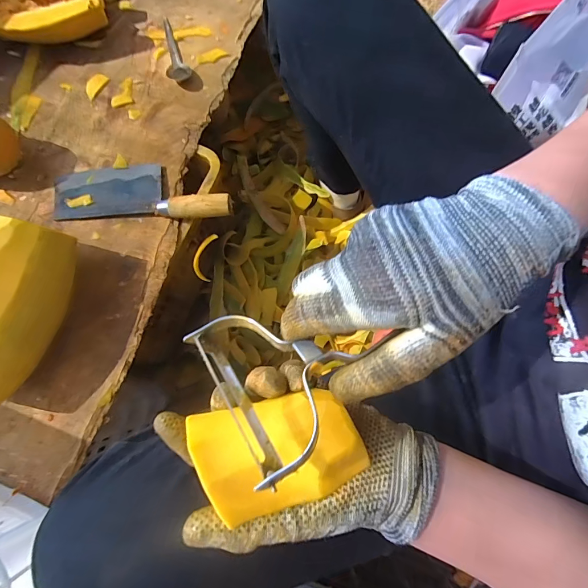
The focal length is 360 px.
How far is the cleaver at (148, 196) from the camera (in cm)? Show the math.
Opposite edges: (54, 198), (229, 196)
Physical size ≈ 25.0 cm
Size in pixels = √((229 − 54)² + (198 − 196)²) = 175 px
Distance from the camera = focal length × physical size / size in pixels = 360 × 25.0 / 175 = 51.4 cm
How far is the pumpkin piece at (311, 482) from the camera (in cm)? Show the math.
Opposite edges: (197, 476), (353, 422)
Physical size ≈ 9.1 cm
Size in pixels = √((353 − 197)² + (476 − 422)²) = 165 px
Distance from the camera = focal length × physical size / size in pixels = 360 × 9.1 / 165 = 19.9 cm
